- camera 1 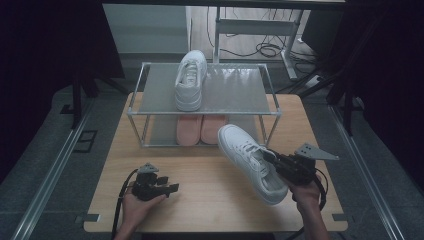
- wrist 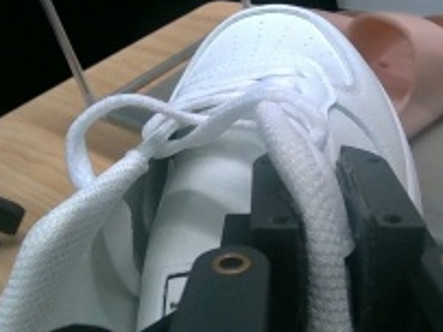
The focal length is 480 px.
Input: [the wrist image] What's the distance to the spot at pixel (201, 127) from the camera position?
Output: 0.127 metres
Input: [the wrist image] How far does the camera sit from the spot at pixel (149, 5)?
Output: 1.351 metres
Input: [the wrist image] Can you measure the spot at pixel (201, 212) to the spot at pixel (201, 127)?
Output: 0.022 metres
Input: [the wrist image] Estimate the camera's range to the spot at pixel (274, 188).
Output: 0.090 metres
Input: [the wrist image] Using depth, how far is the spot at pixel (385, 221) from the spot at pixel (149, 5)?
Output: 1.375 metres
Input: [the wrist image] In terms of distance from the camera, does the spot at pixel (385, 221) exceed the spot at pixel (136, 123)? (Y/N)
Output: N
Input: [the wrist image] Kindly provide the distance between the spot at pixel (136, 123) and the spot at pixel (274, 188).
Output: 0.417 metres
